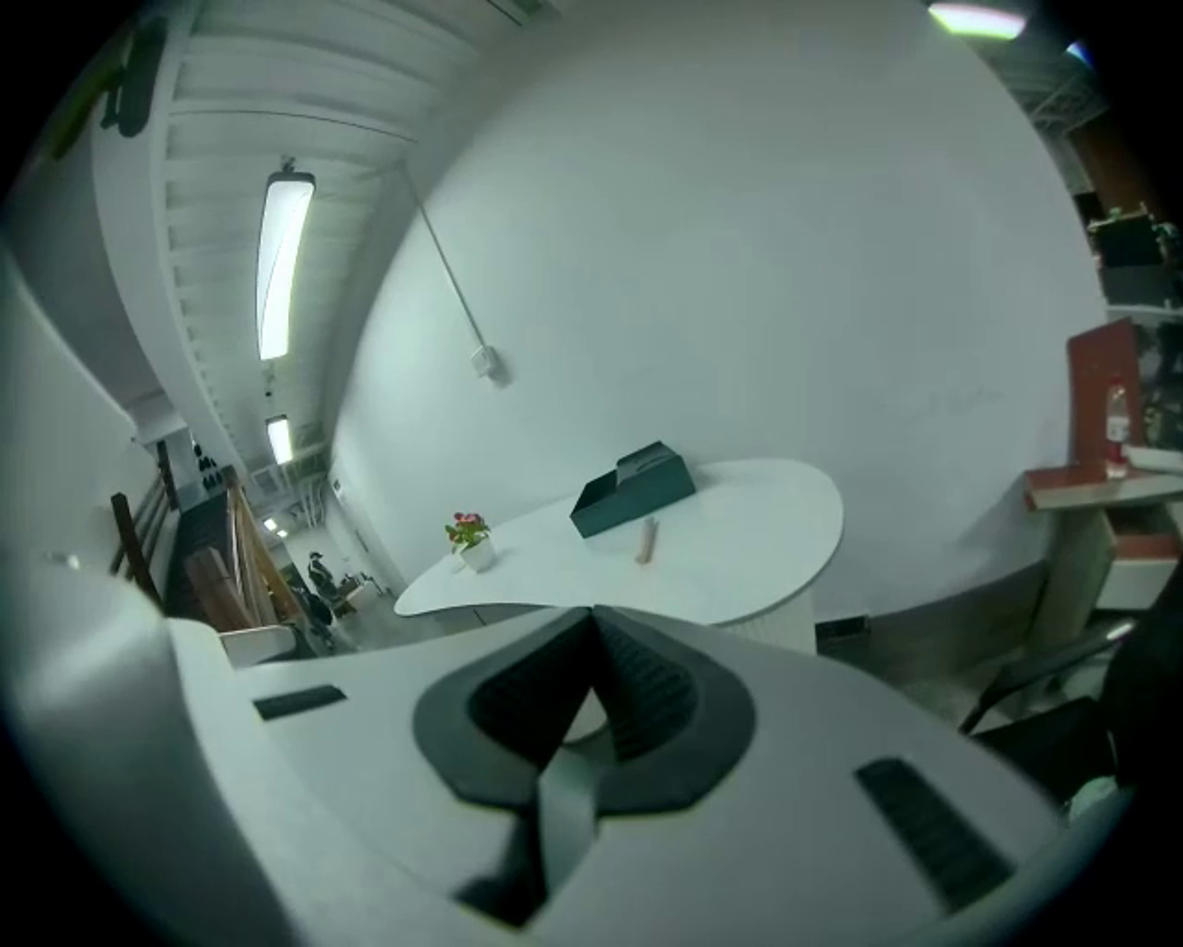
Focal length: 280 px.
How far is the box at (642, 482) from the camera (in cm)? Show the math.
Real size ≈ 24.4 cm
Edge pixels: (571, 515), (684, 463)
Size in the image = √((684 - 571)² + (515 - 463)²) = 124 px
Depth = focal length · real size / size in the image = 280 · 24.4 / 124 = 55.1 cm
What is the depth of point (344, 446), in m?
2.384
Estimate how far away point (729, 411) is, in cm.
64.4
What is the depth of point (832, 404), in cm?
51.3
